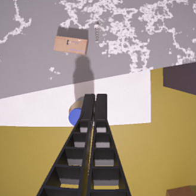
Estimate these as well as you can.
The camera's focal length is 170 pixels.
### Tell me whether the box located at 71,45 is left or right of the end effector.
Left, that's it.

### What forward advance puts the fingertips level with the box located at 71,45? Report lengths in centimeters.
About 21.2 cm, forward only.

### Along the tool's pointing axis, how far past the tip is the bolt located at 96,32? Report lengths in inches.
9.6 in from the fingertips.

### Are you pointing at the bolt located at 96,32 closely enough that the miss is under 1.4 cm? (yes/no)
No.

